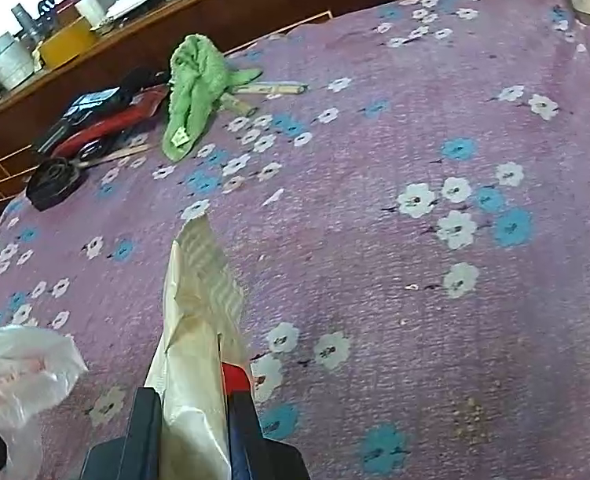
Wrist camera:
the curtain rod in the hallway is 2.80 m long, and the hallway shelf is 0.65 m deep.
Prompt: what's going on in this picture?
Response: a gripper is holding a cream-coloured wrapper over a purple flowered cloth, with a green rag, some tools and a white plastic bag around it.

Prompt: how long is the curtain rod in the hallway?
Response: 2.80 m

Prompt: Estimate how far the flat white paper wrapper at (195, 302) lies from point (541, 440) in the physical scene. Reply in plain English.
Response: Around 139 mm.

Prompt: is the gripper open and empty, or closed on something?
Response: closed on something

Prompt: Which is at less depth: point (555, 370) or point (390, 95)? Reply in plain English.
Response: Point (555, 370), I think.

Prompt: How far away from the viewer does point (517, 96) sit? Reply in plain English.
Response: Estimated at 315 mm.

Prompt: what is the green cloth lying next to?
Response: it's next to some black and red tools.

Prompt: Which is further off, point (308, 271) or the flat white paper wrapper at (195, 302)? Reply in plain English.
Response: The farther one is point (308, 271).

